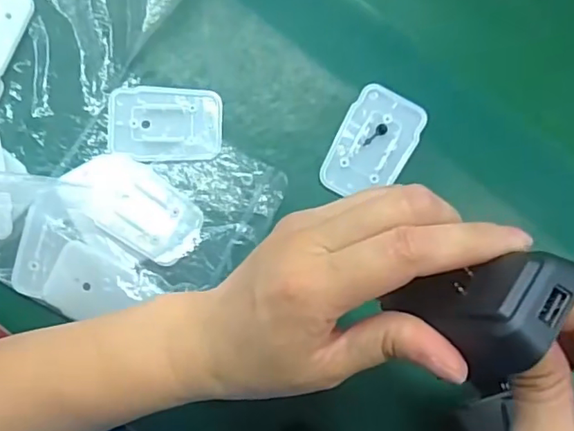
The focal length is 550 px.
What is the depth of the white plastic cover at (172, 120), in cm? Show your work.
Opposite edges: (108, 123), (222, 126)
True size ≈ 7.0 cm
Size in the image = √((222 − 108)² + (126 − 123)²) = 114 px
Distance = focal length × true size ÷ size in the image = 550 × 7.0 ÷ 114 = 33.8 cm
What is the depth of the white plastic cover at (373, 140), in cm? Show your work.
Opposite edges: (394, 92), (340, 197)
True size ≈ 7.3 cm
Size in the image = √((394 − 340)² + (197 − 92)²) = 118 px
Distance = focal length × true size ÷ size in the image = 550 × 7.3 ÷ 118 = 34.0 cm
